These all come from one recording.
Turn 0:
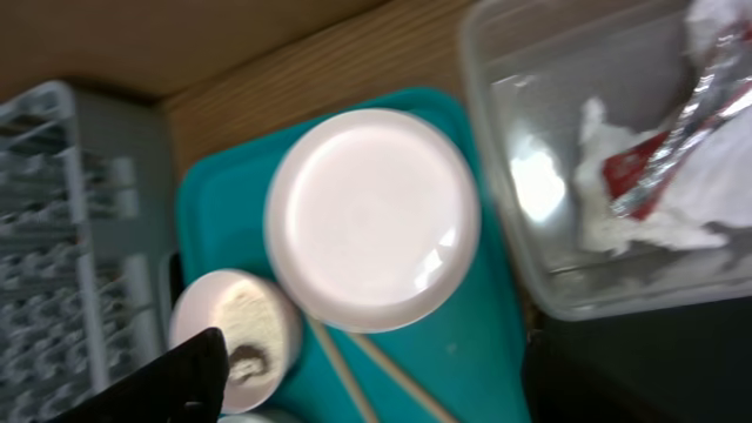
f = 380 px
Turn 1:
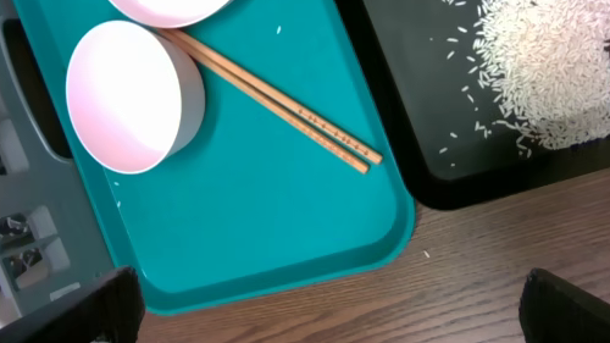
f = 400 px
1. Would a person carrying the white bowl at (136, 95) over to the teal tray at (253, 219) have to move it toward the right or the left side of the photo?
right
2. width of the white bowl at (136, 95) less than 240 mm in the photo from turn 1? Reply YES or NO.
YES
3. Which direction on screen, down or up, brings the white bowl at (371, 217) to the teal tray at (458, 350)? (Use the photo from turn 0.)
down
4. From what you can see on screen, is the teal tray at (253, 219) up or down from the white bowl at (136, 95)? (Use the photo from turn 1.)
down
